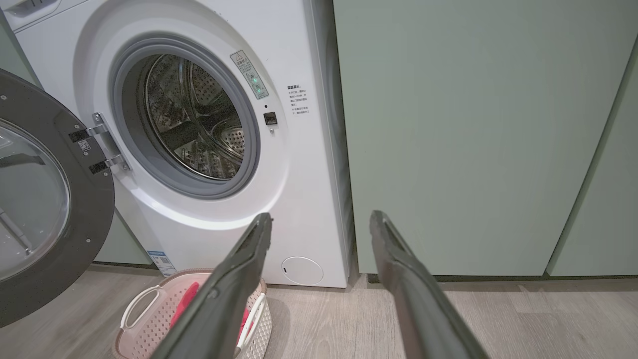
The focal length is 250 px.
Based on this photo, what's the distance between the spot at pixel (296, 68) and the open door at (45, 199)? Roughly is fine.
Answer: Around 548 mm, point to point.
Based on this photo, what's the distance between the spot at pixel (228, 228) and the spot at pixel (312, 137)? Roughly is fine.
Answer: Around 336 mm, point to point.
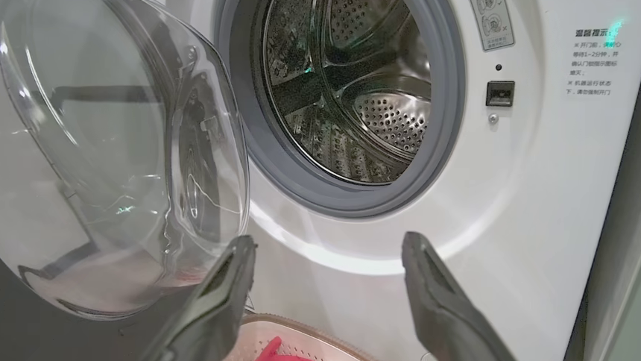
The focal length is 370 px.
Based on this photo, what's the distance between the drum at (355, 67) and the spot at pixel (531, 133)? Roughly is fine.
Answer: Around 524 mm, point to point.
Based on this photo, what's the distance between the spot at pixel (580, 347) and the spot at pixel (345, 91)? Roughly is fine.
Answer: Around 602 mm, point to point.
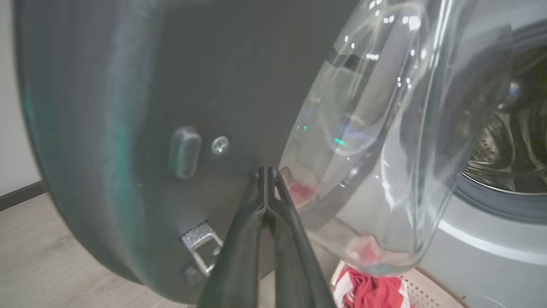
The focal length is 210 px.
Based on this photo, what's the distance between the spot at pixel (432, 295) and the spot at pixel (482, 208)? Roughly is fine.
Answer: Around 221 mm, point to point.
Based on this photo, what's the distance between the spot at pixel (61, 233) and the spot at pixel (78, 291)? Roughly is fine.
Answer: Around 191 mm, point to point.
